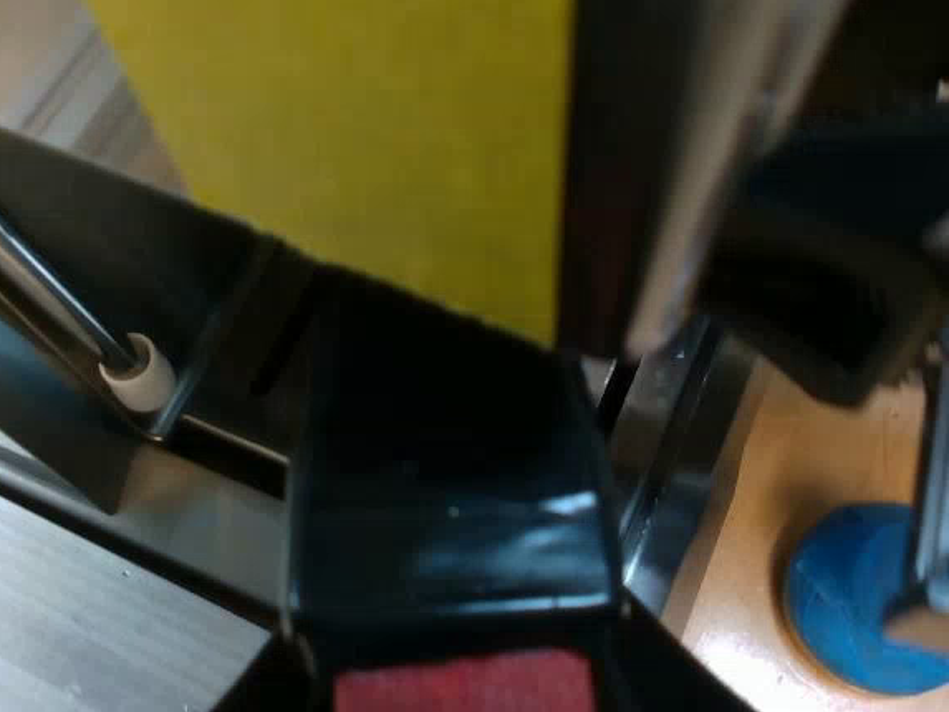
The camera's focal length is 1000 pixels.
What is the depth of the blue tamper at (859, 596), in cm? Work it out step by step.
Real size ≈ 4.8 cm
Edge pixels: (838, 509), (883, 693)
Size in pixels = √((883 − 838)² + (693 − 509)²) = 189 px
Distance from the camera = focal length × real size / size in pixels = 1000 × 4.8 / 189 = 25.4 cm
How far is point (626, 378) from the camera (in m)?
0.247
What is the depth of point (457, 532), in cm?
8.3
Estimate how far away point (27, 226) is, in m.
0.188
